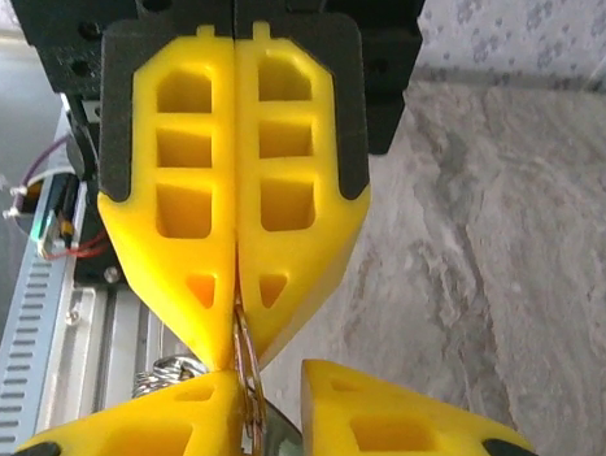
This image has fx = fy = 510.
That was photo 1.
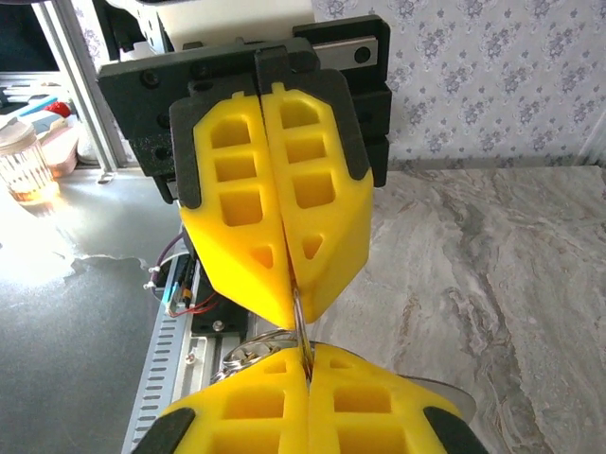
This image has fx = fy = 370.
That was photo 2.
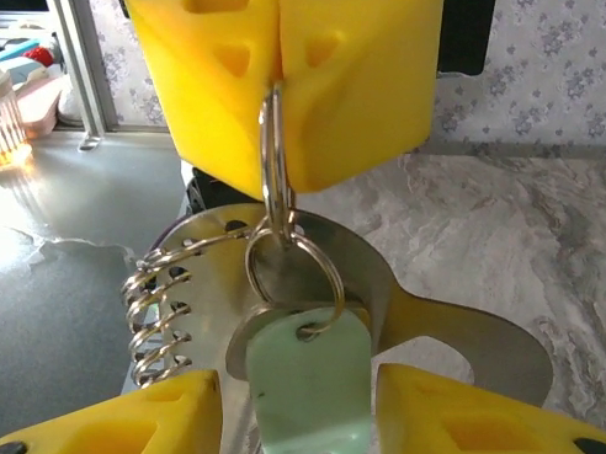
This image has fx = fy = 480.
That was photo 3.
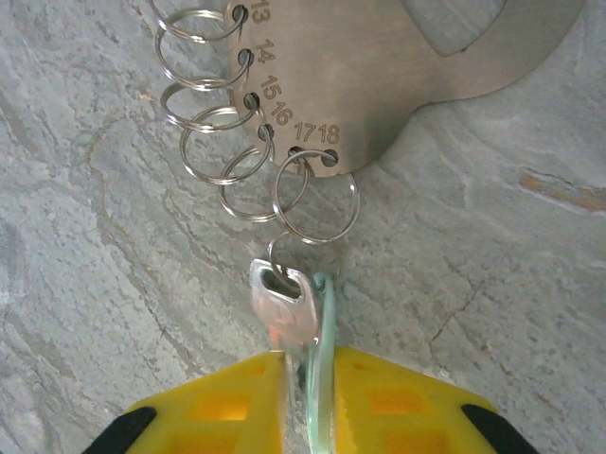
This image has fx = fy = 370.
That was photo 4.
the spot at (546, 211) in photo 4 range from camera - 3.3 inches
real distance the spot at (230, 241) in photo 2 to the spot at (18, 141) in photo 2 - 26.7 inches
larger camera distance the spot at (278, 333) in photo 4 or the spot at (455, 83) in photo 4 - The spot at (278, 333) in photo 4
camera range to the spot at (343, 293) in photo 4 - 3.9 inches
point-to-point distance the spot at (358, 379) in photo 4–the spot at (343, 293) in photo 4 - 1.1 inches
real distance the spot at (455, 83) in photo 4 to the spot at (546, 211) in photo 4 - 1.4 inches
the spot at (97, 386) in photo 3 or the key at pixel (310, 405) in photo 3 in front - The key at pixel (310, 405) in photo 3
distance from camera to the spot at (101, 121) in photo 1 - 3.6 inches
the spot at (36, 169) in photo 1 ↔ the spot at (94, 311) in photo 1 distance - 7.4 inches
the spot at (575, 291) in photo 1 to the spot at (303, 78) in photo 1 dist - 21.9 inches
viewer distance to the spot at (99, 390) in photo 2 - 16.2 inches
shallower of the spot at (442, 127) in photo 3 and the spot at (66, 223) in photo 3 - The spot at (66, 223) in photo 3
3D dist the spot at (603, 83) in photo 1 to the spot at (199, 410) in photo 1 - 39.7 inches
